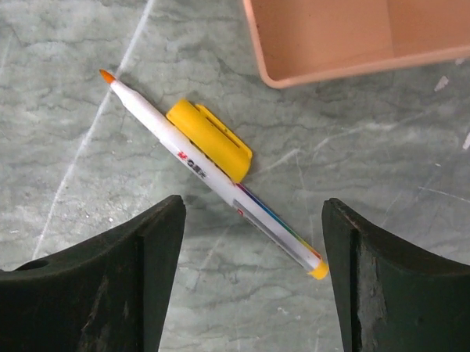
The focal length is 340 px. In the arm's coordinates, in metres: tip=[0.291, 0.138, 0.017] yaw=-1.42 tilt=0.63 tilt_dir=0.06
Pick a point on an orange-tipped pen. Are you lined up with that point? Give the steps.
Orange-tipped pen: pixel (109, 78)
Spot straight below the gripper: (253, 200)
Offset right in the image ≈ -0.058 m
Offset up in the image ≈ 0.054 m
Image right, in the arm's axes = (cos(yaw), sin(yaw)) = (cos(-1.42), sin(-1.42)) = (0.150, -0.989)
Image up, in the arm's axes = (-sin(yaw), cos(yaw)) = (0.989, 0.150)
Move = offset right * image right + offset up * image up = -0.058 * (0.150, -0.989) + 0.054 * (0.989, 0.150) = (0.045, 0.065) m
Target = tip + move = (0.291, 0.138) + (0.045, 0.065) = (0.336, 0.203) m
Length of the move = sqrt(0.045^2 + 0.065^2) = 0.079 m
Lined up (within 0.02 m)? 0.079 >= 0.02, so no
